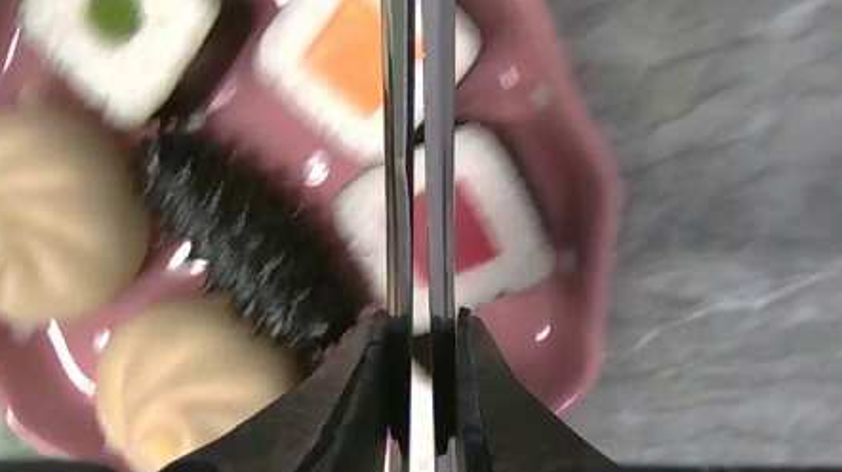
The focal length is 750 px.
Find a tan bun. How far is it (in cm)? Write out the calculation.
Location: (187, 373)
Opposite edges: (100, 423), (249, 332)
Apparent size = √((249 − 100)² + (423 − 332)²) = 175 px
Physical size ≈ 4.8 cm
Depth = focal length × physical size / apparent size = 750 × 4.8 / 175 = 20.6 cm
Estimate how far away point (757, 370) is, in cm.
20.7
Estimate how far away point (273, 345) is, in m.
0.20
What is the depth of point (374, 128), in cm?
17.1
